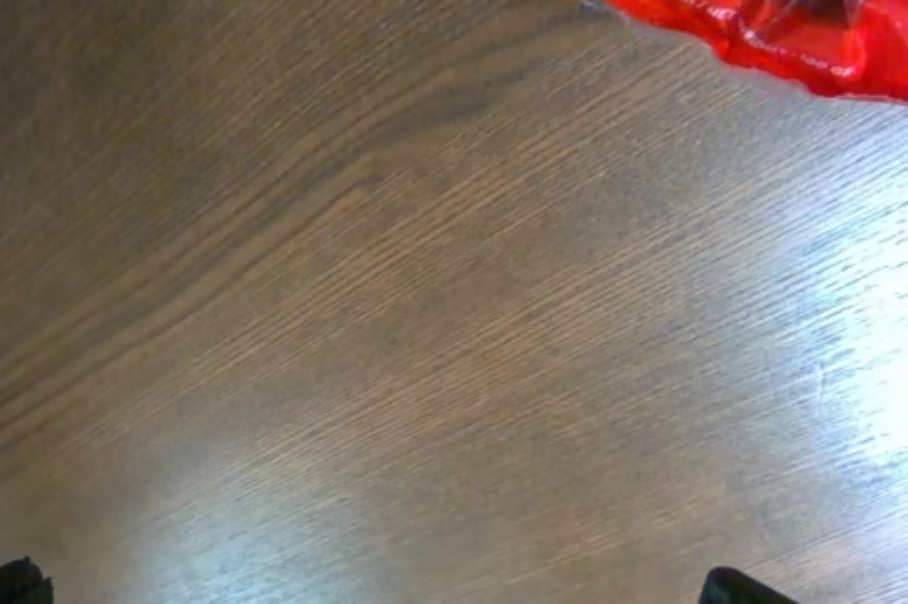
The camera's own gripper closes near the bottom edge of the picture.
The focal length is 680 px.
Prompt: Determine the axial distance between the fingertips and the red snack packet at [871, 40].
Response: Approx. 8.2 centimetres.

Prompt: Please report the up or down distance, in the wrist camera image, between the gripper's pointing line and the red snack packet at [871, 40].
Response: Up 7.3 centimetres.

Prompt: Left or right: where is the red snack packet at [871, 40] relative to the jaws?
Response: Right.

